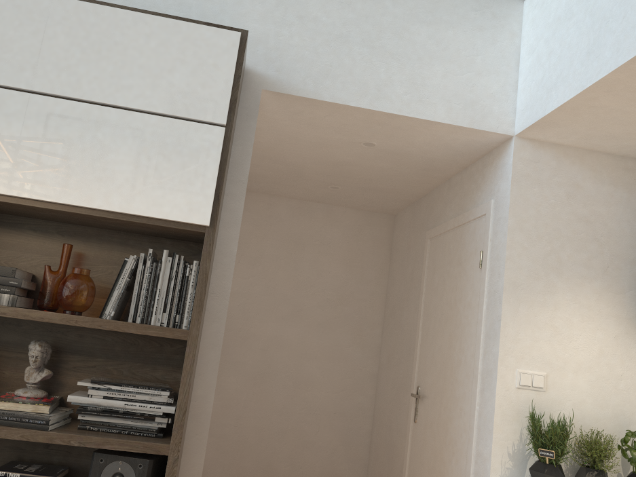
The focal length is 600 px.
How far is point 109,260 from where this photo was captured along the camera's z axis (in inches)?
96.3

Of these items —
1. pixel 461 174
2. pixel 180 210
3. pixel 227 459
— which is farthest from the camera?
pixel 227 459

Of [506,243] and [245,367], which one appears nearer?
[506,243]

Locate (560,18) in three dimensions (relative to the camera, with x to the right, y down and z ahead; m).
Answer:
(1.03, -0.94, 2.55)

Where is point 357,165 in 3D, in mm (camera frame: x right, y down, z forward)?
(236, -440, 3603)

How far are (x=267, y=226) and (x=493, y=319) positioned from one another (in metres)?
2.25

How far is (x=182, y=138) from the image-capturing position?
2230mm

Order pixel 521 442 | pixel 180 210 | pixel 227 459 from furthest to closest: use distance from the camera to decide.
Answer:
1. pixel 227 459
2. pixel 521 442
3. pixel 180 210

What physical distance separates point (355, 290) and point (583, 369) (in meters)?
2.14

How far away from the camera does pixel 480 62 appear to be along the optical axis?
113 inches

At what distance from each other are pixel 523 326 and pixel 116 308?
1734 mm

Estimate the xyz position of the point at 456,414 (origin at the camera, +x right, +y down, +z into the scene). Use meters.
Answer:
(0.69, 0.88, 3.01)

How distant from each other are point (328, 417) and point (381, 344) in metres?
0.67

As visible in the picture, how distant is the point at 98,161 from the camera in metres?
2.17

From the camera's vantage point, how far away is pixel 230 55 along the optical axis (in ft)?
7.58

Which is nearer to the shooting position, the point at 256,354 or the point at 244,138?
the point at 244,138

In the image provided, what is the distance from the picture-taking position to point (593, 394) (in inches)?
106

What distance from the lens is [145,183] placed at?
2184 millimetres

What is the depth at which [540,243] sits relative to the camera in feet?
9.09

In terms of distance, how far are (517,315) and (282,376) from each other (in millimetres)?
2210

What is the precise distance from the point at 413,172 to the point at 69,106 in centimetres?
205

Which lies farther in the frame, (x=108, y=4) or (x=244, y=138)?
(x=244, y=138)

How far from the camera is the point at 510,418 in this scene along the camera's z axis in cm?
262
